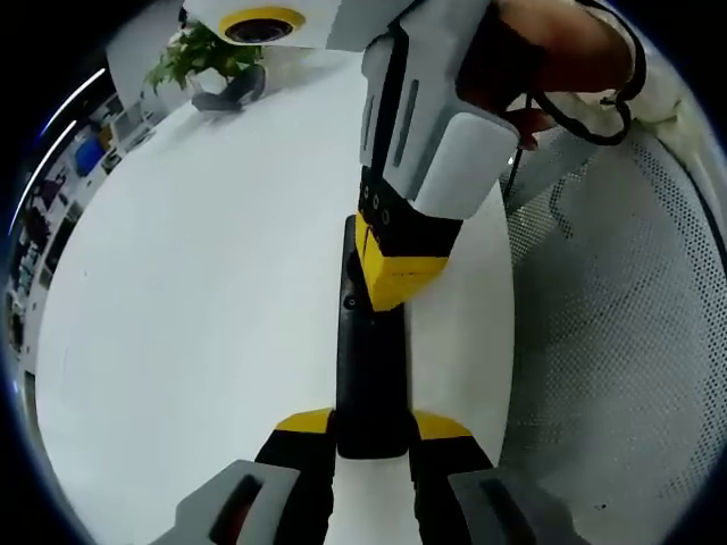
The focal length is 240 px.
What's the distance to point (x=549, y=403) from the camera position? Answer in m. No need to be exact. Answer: Looks like 0.12 m.
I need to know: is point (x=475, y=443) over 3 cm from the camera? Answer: Yes.
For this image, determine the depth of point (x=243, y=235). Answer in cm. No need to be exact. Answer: 18 cm from the camera.
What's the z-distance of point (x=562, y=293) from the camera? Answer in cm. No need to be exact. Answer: Maybe 14 cm.
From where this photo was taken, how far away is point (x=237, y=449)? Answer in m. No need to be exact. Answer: Around 0.11 m.
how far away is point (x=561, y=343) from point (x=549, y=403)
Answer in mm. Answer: My estimate is 43 mm.
